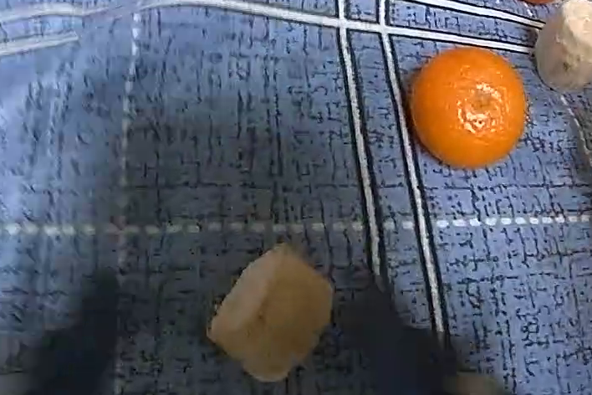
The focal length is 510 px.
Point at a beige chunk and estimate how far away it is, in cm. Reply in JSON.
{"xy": [273, 324], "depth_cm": 10.4}
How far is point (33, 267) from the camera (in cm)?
12.4
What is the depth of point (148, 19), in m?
0.151
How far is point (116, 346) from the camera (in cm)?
11.8
